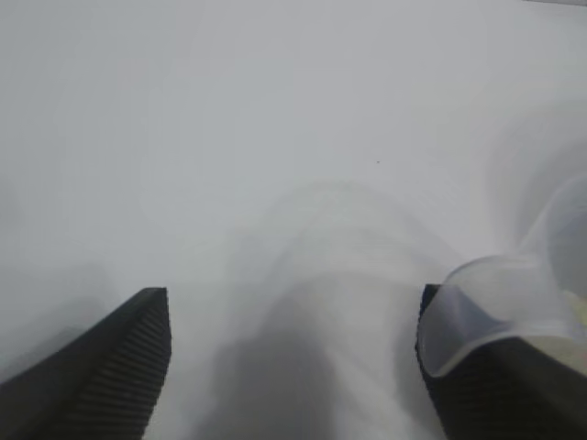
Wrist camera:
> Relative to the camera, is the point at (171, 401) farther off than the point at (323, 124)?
No.
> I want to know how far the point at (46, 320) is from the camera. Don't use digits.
One hundred sixty-nine millimetres.
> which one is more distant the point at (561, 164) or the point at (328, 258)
The point at (561, 164).
